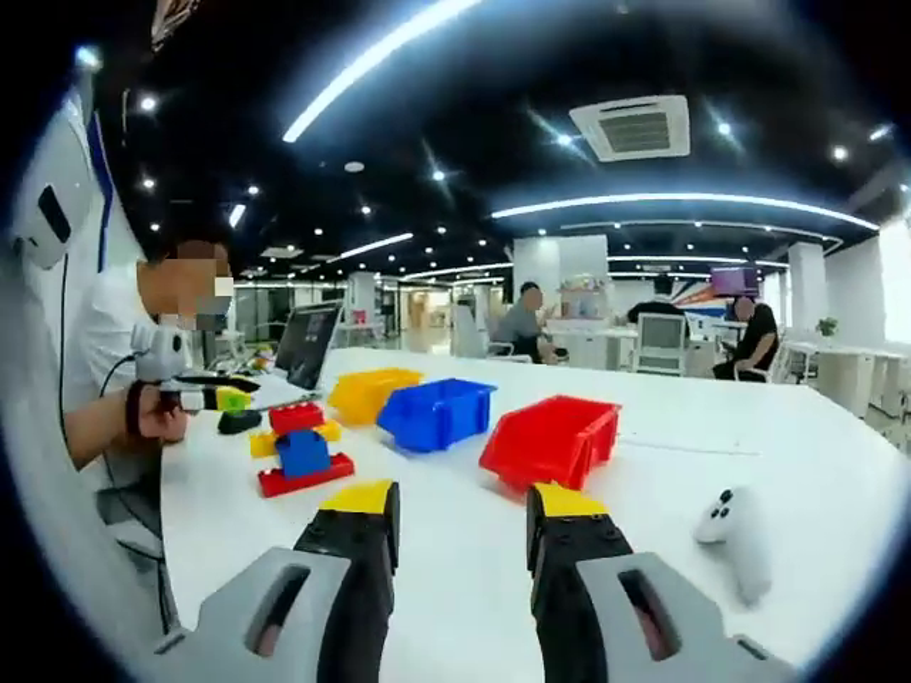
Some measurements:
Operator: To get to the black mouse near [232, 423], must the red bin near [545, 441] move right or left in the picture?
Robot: left
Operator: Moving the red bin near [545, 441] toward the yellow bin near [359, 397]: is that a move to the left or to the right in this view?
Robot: left
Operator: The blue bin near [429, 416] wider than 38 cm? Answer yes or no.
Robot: no
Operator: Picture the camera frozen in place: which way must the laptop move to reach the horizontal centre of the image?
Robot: right
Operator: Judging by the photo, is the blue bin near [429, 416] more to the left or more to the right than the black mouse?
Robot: right
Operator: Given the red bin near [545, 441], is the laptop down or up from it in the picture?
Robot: up
